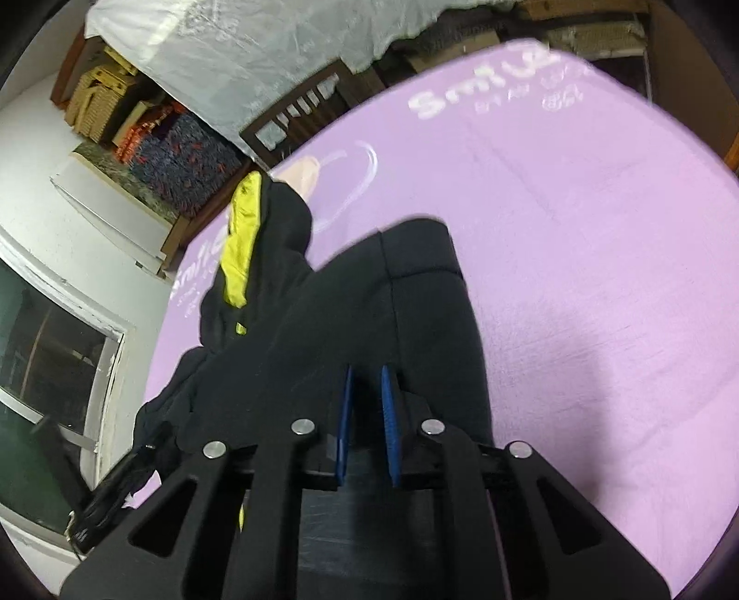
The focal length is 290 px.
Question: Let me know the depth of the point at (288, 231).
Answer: 29.2 cm

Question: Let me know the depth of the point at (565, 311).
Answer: 12.7 cm

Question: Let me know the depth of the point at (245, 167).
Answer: 106.5 cm

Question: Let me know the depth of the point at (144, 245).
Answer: 106.1 cm

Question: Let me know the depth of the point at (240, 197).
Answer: 39.7 cm

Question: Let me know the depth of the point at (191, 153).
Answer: 100.3 cm

